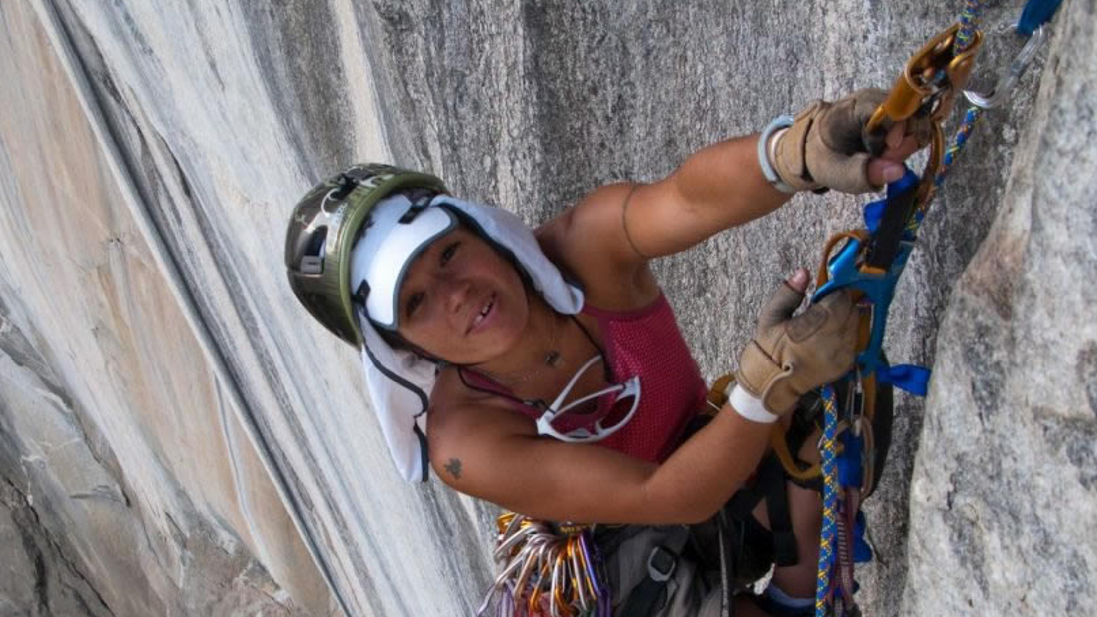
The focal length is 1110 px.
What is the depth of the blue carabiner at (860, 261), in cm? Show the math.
Endpoints: (908, 172), (871, 373)
Real size ≈ 23.6 cm
Apparent size = √((908 - 871)² + (373 - 172)²) = 204 px
Depth = focal length · real size / apparent size = 1110 · 23.6 / 204 = 128.4 cm
